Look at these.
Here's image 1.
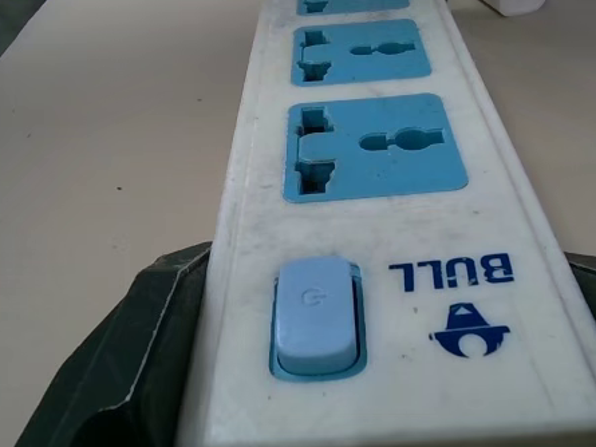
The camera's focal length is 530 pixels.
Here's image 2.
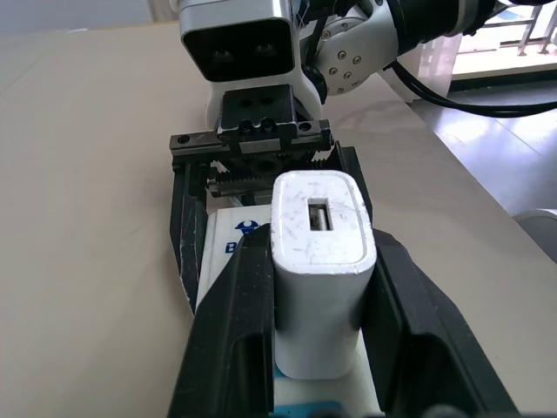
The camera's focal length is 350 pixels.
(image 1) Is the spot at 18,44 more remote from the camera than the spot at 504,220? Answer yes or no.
Yes
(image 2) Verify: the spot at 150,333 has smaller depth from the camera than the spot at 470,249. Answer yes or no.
Yes
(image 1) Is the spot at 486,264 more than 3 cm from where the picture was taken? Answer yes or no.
Yes
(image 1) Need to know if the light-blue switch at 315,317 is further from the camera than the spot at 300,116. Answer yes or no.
No
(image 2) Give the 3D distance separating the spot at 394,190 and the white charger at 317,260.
Going straight from the spot at 394,190 to the white charger at 317,260 covers 16.1 cm.
